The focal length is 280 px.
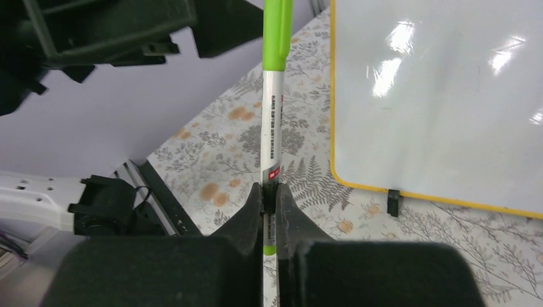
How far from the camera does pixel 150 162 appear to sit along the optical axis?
664 mm

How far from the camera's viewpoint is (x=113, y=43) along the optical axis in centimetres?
14.1

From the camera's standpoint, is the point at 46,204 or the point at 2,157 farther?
the point at 2,157

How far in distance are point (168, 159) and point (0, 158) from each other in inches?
12.65

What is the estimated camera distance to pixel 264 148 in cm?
13.6

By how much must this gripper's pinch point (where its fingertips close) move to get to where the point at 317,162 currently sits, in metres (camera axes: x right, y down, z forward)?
(0.074, -0.008, 0.313)

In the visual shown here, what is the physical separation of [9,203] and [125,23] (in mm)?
358

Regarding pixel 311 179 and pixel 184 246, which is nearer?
pixel 184 246

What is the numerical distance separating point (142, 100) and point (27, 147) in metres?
0.25

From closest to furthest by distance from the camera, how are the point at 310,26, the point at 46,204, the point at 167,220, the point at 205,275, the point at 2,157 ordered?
1. the point at 205,275
2. the point at 46,204
3. the point at 167,220
4. the point at 2,157
5. the point at 310,26

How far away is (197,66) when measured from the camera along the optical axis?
729mm

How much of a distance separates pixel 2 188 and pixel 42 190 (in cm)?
3.9

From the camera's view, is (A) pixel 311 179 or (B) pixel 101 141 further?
(B) pixel 101 141

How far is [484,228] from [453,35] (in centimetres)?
21.3

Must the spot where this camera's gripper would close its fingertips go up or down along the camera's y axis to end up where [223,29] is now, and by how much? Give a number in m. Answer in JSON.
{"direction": "up", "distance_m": 0.120}

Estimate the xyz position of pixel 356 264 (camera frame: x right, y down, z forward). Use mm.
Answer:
(10, 13, 32)

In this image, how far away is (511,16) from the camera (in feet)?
0.81

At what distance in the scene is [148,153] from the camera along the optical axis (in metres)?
0.74

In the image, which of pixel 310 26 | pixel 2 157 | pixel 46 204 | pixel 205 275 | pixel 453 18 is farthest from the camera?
pixel 310 26

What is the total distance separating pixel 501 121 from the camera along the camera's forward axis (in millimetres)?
270

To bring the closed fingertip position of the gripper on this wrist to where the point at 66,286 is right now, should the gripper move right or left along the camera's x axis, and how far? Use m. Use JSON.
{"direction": "left", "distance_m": 0.022}

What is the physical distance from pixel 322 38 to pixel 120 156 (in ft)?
1.99

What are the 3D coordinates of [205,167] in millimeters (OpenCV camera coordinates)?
(-140, 23, 569)

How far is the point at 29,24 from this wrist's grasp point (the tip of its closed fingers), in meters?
0.23

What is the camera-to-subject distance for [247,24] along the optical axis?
211 mm

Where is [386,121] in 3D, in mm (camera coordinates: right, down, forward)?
(134, -42, 330)

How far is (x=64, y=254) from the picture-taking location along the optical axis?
0.56m
